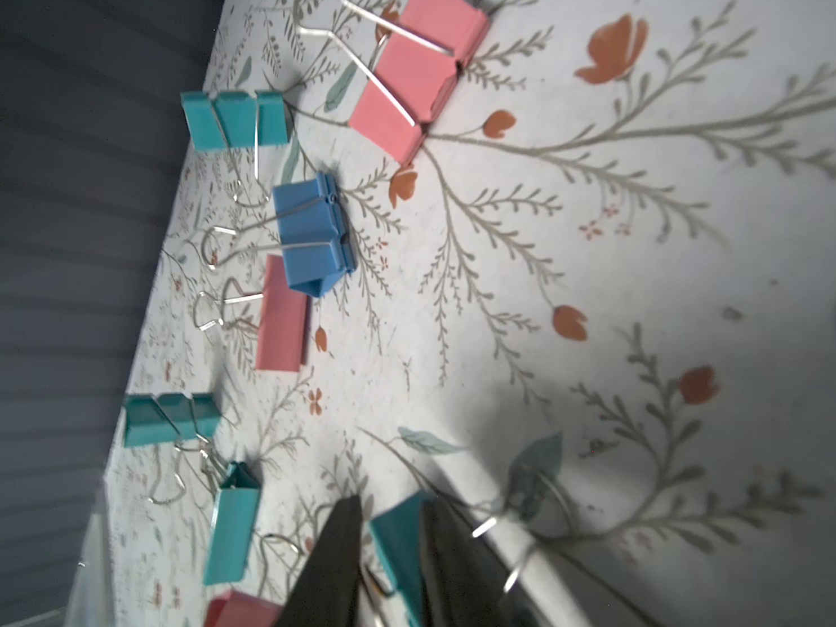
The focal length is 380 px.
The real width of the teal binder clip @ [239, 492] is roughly 2.0 centimeters.
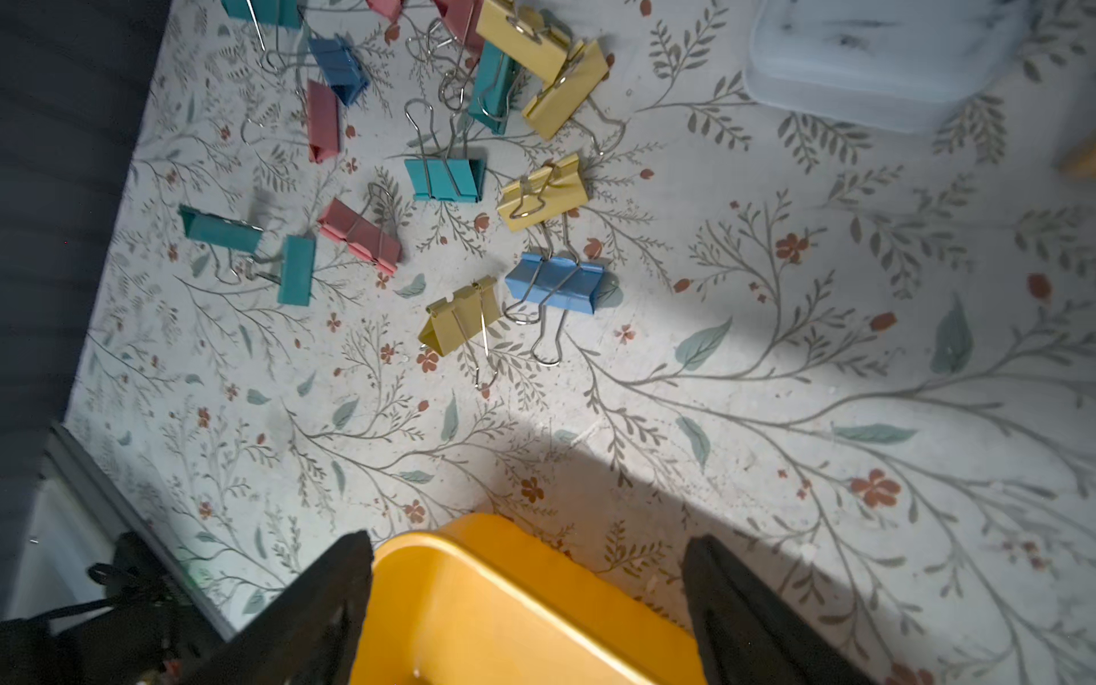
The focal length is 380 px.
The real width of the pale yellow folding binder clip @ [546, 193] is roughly 2.9 centimeters.
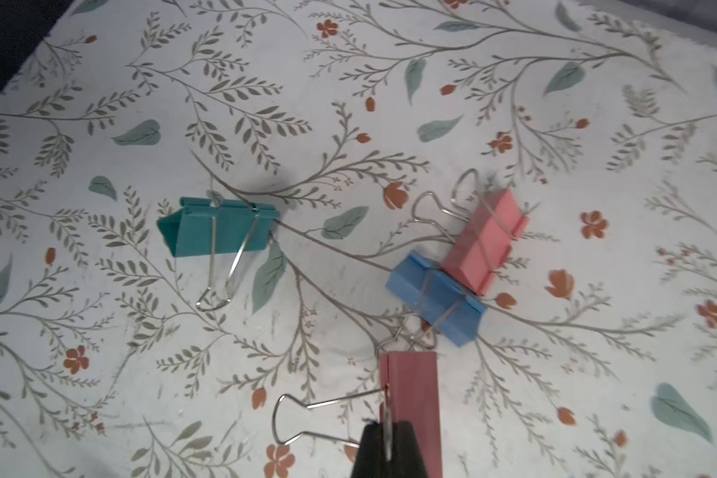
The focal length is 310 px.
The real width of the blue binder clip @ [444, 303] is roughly 2.5 centimeters.
